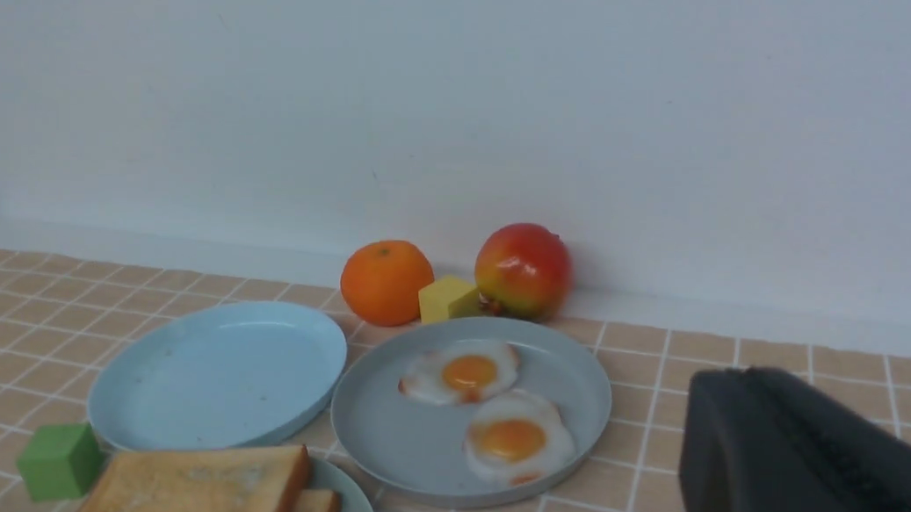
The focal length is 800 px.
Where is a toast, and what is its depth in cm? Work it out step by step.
Pixel: (171, 493)
Endpoints: (93, 492), (300, 492)
Span in the image = 300 − 93 = 207 px
Physical span ≈ 11.6 cm
Distance = focal length × physical span / span in the image = 800 × 11.6 / 207 = 44.8 cm
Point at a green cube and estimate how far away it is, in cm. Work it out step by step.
Pixel: (61, 457)
Endpoints: (57, 425), (63, 498)
Span in the image = √((63 − 57)² + (498 − 425)²) = 73 px
Physical span ≈ 4.6 cm
Distance = focal length × physical span / span in the image = 800 × 4.6 / 73 = 50.4 cm
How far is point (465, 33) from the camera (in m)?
0.618
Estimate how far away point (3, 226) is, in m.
0.924
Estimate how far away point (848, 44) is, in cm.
52.3
